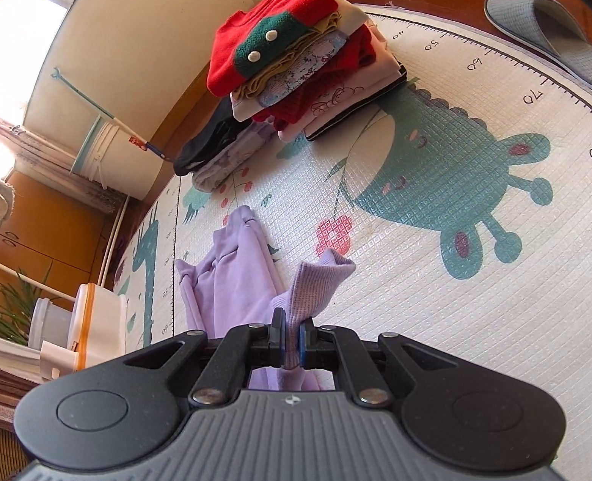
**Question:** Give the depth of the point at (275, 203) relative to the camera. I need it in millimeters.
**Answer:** Approx. 437 millimeters.

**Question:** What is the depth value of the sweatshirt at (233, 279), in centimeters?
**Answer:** Approx. 39.1 centimeters.

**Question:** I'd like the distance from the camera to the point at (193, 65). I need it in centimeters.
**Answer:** Approx. 120.2 centimeters.

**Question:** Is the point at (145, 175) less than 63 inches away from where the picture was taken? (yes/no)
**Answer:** Yes.

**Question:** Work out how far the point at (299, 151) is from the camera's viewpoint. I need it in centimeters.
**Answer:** Approx. 44.7 centimeters.

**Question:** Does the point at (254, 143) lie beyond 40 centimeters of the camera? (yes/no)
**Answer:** Yes.

